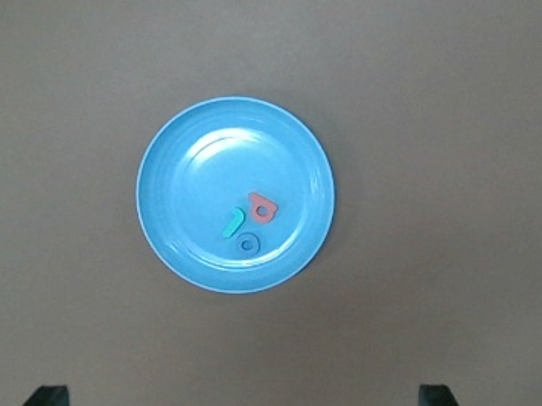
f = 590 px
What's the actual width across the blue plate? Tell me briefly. The breadth of the blue plate is about 7.8 in.
